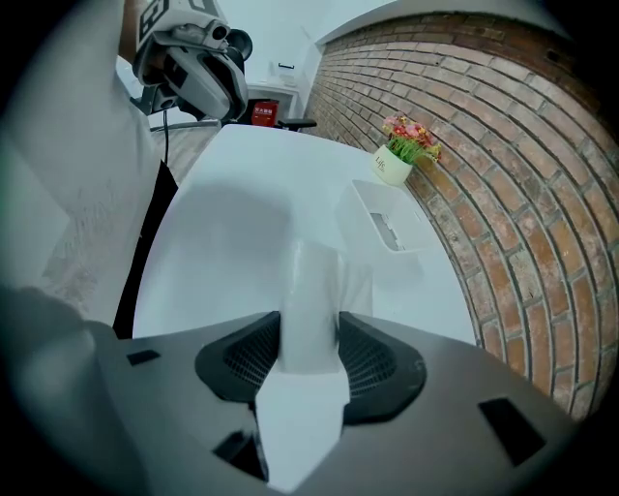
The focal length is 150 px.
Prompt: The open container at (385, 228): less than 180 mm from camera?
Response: nope

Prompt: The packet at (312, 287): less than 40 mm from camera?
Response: nope

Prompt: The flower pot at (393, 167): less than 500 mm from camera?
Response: yep

